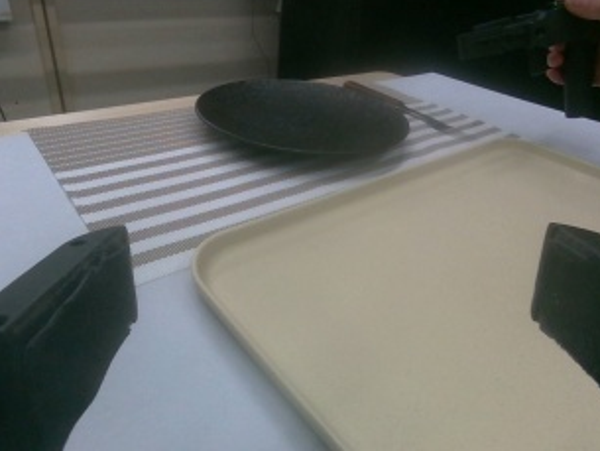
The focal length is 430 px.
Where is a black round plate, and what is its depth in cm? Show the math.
Position in the image: (301, 117)
Opposite edges: (195, 110), (407, 124)
Size in pixels = sqrt((407 - 195)^2 + (124 - 110)^2) = 212 px
Real size ≈ 20.4 cm
Depth = focal length * real size / size in pixels = 430 * 20.4 / 212 = 41.4 cm
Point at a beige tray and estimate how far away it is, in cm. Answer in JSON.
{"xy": [463, 304], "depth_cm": 23.5}
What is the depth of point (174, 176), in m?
0.335
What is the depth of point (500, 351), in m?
0.208
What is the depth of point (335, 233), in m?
0.282
